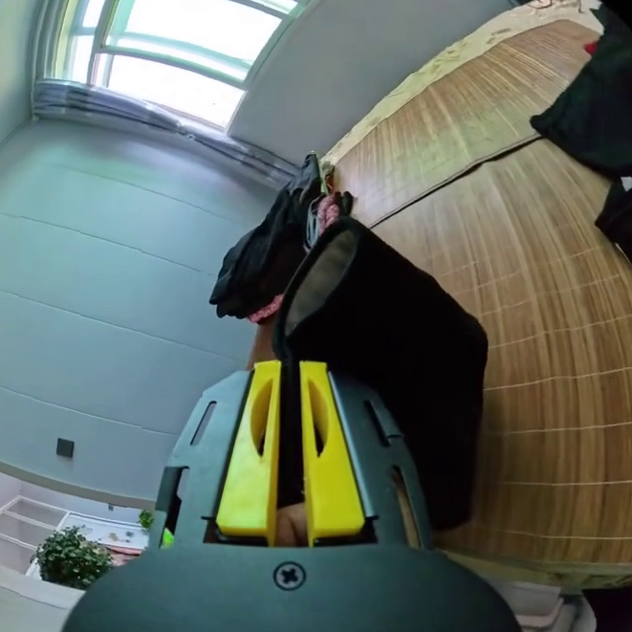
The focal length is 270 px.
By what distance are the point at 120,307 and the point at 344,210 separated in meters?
1.32

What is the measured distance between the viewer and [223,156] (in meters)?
1.95

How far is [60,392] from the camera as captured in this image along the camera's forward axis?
96.0cm

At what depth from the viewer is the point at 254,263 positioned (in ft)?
2.86

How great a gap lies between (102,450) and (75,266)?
110.1 cm

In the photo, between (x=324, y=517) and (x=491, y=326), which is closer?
(x=324, y=517)

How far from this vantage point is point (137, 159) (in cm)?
164.5

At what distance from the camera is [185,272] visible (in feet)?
5.32

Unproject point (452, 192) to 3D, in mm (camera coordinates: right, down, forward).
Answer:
(303, -286, 536)

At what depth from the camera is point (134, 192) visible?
1572 mm

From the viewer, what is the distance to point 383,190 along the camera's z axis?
0.77 metres

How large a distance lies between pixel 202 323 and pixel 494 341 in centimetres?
156.6

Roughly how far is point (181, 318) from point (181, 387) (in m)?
0.42

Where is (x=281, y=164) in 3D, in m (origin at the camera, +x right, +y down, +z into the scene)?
(-0.258, -1.253, 2.044)

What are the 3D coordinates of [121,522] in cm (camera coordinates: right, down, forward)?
(-296.9, 296.7, 249.6)

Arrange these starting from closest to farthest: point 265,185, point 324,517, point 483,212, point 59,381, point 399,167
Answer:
point 324,517, point 483,212, point 399,167, point 59,381, point 265,185

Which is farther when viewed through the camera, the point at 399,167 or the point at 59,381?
the point at 59,381

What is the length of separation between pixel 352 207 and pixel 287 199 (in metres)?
0.22

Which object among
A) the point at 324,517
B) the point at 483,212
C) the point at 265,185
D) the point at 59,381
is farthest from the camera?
the point at 265,185

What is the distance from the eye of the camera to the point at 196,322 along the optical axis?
155.7cm

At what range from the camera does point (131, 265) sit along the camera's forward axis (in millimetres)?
1427

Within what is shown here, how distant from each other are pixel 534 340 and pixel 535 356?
0.074ft

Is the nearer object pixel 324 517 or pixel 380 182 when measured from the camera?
pixel 324 517
